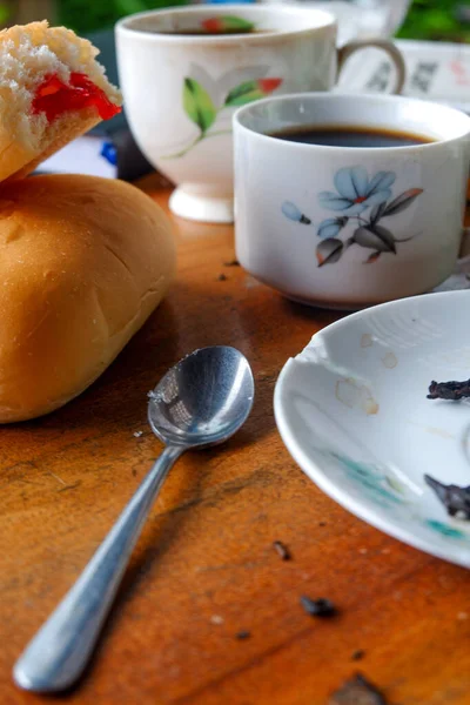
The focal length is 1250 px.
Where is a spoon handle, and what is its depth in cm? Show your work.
Location: (88, 597)
Edge pixels: (37, 691), (175, 447)
Apparent size = √((175 − 37)² + (691 − 447)²) = 280 px
Actual size ≈ 7.0 cm
Depth = focal length × actual size ÷ apparent size = 1250 × 7.0 ÷ 280 = 31.2 cm
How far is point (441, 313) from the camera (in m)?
0.401
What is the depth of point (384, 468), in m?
0.346
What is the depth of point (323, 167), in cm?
41.8
